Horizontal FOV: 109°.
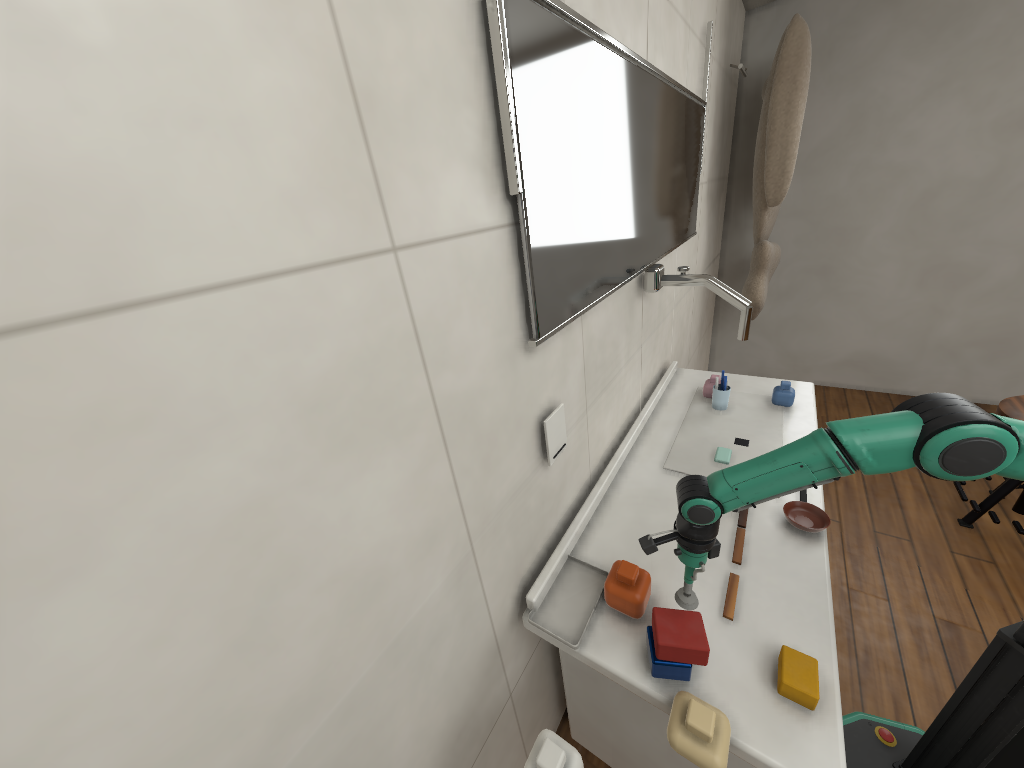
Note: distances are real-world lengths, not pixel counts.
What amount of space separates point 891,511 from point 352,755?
2831mm

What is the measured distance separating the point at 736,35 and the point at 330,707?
3.838 m

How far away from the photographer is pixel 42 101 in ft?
0.857

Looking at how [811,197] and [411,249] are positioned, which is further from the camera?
[811,197]

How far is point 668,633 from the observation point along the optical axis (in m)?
0.760

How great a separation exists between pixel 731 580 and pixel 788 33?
2767mm

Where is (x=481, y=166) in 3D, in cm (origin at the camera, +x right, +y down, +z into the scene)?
(-5.3, -37.9, 63.6)

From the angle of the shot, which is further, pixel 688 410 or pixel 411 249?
pixel 688 410

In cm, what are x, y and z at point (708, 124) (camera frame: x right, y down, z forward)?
(114.2, -150.8, 212.4)

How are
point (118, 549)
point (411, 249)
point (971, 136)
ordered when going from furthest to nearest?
point (971, 136) > point (411, 249) > point (118, 549)

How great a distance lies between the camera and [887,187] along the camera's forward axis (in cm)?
259.5

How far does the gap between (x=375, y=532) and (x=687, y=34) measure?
216.4cm

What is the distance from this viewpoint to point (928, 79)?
230.7 cm

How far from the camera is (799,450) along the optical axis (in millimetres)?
532

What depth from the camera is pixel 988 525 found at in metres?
1.919

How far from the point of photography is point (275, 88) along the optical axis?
1.228ft

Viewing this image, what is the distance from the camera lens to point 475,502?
763 millimetres

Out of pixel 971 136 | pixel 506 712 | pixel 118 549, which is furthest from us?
pixel 971 136

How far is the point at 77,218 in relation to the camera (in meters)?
0.282

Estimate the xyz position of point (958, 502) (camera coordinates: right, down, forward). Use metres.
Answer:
(2.522, 0.669, 2.065)

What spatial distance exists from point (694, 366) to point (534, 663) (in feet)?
8.443

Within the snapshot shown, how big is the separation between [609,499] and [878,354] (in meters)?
3.260

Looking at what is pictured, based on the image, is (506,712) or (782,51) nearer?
(506,712)
